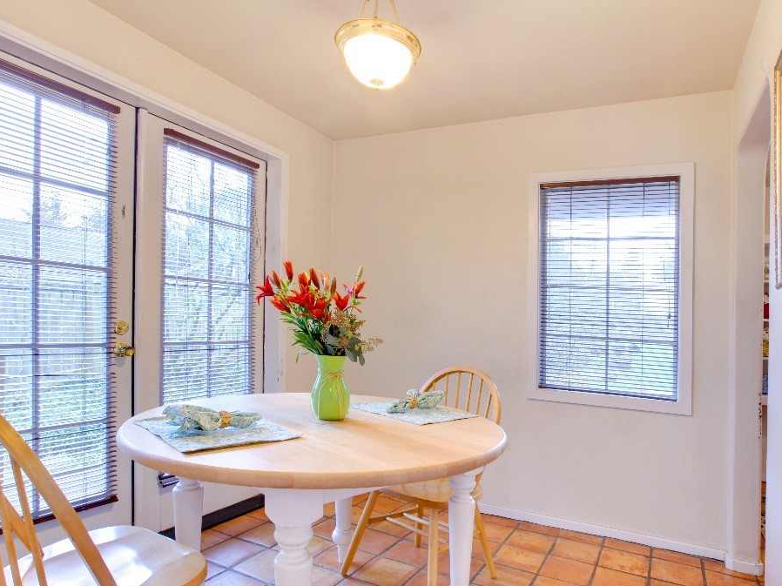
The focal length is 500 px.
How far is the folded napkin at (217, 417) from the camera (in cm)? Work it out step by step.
Edges: (162, 410), (256, 423)
Real span ≈ 27.7 cm
Apparent span = √((256 − 162)² + (423 − 410)²) = 95 px
Depth = focal length × real span ÷ apparent span = 500 × 27.7 ÷ 95 = 145.8 cm
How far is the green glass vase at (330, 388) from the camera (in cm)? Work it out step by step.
Edges: (329, 355), (329, 421)
Real span ≈ 22.5 cm
Apparent span = 421 − 355 = 66 px
Depth = focal length × real span ÷ apparent span = 500 × 22.5 ÷ 66 = 170.5 cm
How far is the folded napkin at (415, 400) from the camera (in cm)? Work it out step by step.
Edges: (388, 407), (443, 398)
Real span ≈ 21.7 cm
Apparent span = √((443 − 388)² + (407 − 398)²) = 56 px
Depth = focal length × real span ÷ apparent span = 500 × 21.7 ÷ 56 = 193.8 cm
